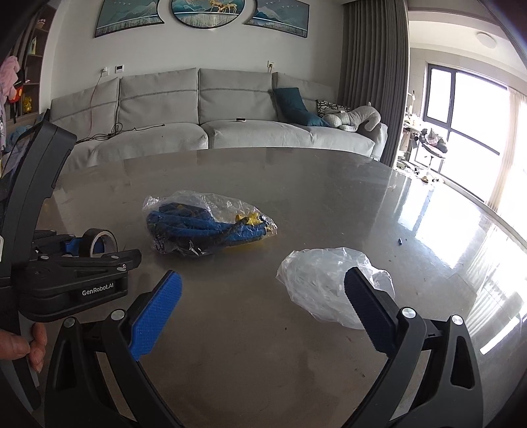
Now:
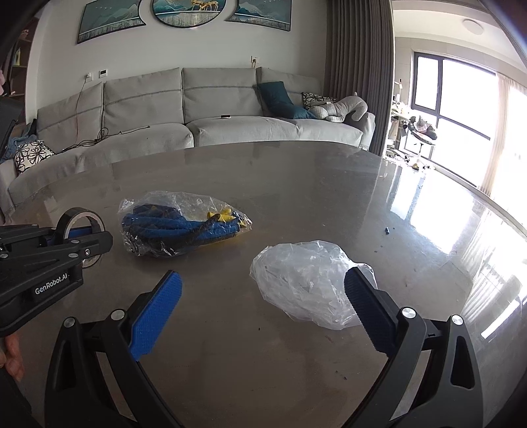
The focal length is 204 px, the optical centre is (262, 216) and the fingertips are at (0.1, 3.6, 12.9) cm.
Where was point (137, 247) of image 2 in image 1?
[162, 244]
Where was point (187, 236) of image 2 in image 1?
[216, 237]
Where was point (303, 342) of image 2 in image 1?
[323, 342]
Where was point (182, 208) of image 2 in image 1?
[212, 209]
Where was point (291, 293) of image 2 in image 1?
[319, 295]
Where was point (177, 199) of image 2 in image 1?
[206, 200]
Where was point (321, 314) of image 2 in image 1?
[348, 315]
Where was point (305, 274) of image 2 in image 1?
[334, 277]
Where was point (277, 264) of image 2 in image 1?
[307, 268]
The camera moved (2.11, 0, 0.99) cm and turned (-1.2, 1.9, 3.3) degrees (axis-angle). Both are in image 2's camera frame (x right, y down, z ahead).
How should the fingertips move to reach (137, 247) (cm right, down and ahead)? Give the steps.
Same point in image 1: (162, 244)
Lens distortion: too large to triangulate
Estimated depth ~ 18.0 cm
Right of the camera ~ -13.0 cm
Down from the camera ~ 3.1 cm
Offset = (right, down, depth) - fingertips = (-13.0, 3.1, 18.0) - (0.1, 3.6, 12.9) = (-13.1, -0.5, 5.1) cm
Would the fingertips close on that exact spot? no
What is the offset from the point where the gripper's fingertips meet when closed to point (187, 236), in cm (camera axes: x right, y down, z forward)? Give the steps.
Same point in image 1: (216, 237)
Lens distortion: too large to triangulate
Estimated depth ~ 18.8 cm
Right of the camera ~ -7.3 cm
Down from the camera ~ 2.0 cm
Offset = (right, down, depth) - fingertips = (-7.3, 2.0, 18.8) - (0.1, 3.6, 12.9) = (-7.4, -1.6, 5.9) cm
Would the fingertips close on that exact spot? no
